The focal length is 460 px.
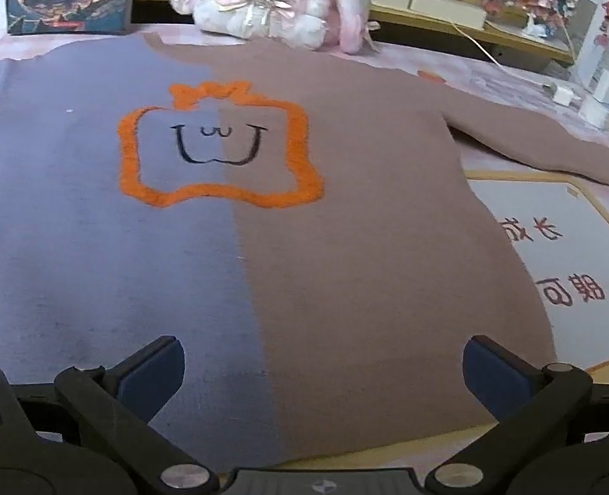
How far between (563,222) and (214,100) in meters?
0.307

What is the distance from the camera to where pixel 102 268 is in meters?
0.224

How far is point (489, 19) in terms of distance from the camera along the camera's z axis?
26.29 inches

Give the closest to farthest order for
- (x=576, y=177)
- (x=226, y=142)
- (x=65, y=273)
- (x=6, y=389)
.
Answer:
(x=6, y=389) → (x=65, y=273) → (x=226, y=142) → (x=576, y=177)

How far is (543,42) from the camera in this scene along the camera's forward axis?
679 mm

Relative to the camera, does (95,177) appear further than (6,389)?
Yes

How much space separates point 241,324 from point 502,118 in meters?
0.374

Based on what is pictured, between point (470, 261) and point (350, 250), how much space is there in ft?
0.258

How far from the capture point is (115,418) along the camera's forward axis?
71 millimetres

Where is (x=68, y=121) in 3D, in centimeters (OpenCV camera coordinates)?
(-18.0, -9.4, 31.2)

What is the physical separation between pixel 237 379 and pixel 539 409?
0.476ft

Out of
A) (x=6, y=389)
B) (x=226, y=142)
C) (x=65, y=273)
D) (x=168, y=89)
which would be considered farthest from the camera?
(x=168, y=89)

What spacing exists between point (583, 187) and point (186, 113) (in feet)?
1.233

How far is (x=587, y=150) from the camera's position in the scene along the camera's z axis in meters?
0.448

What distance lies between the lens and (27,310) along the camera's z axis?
19.7cm

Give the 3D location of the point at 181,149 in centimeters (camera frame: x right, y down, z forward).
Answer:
(-8.6, -6.7, 31.0)

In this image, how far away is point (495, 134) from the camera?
41.2 cm

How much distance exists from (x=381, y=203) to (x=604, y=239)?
0.213 metres

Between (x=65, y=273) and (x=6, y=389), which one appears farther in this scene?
(x=65, y=273)

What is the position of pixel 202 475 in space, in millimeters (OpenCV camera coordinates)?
(-14, 32, 58)

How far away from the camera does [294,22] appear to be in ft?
1.568

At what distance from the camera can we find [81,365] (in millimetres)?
183

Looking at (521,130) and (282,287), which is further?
(521,130)
